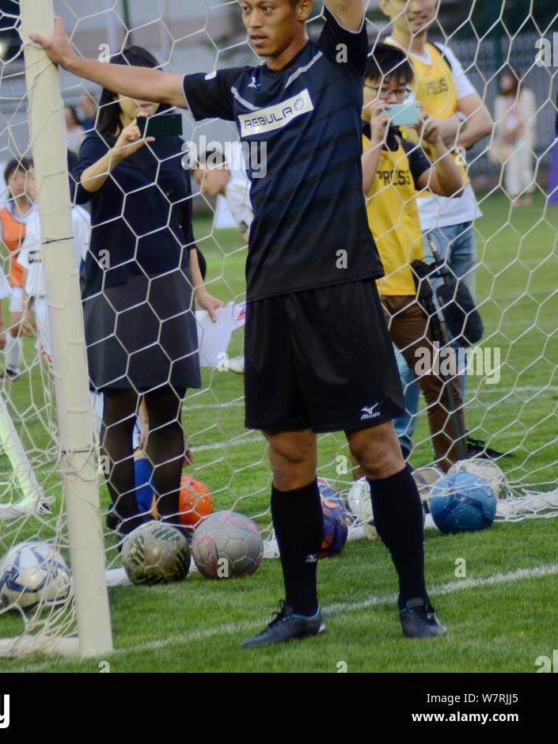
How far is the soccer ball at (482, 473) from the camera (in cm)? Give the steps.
Opposite edges: (452, 466), (506, 487)
Actual span ≈ 21.8 cm
Apparent span = √((506 - 452)² + (487 - 466)²) = 58 px
Focal length ≈ 2760 px
Depth = focal length · actual span / apparent span = 2760 · 21.8 / 58 = 1037.4 cm
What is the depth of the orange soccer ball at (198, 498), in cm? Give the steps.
Opposite edges: (192, 476), (191, 529)
Actual span ≈ 20.3 cm
Apparent span = √((192 - 191)² + (529 - 476)²) = 53 px
Depth = focal length · actual span / apparent span = 2760 · 20.3 / 53 = 1057.1 cm
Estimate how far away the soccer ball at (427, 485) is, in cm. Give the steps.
Opposite edges: (427, 466), (427, 514)
Actual span ≈ 17.9 cm
Apparent span = 514 - 466 = 48 px
Depth = focal length · actual span / apparent span = 2760 · 17.9 / 48 = 1029.2 cm
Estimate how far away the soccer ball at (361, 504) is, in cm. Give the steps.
Opposite edges: (361, 478), (366, 524)
Actual span ≈ 17.4 cm
Apparent span = √((366 - 361)² + (524 - 478)²) = 46 px
Depth = focal length · actual span / apparent span = 2760 · 17.4 / 46 = 1044.0 cm
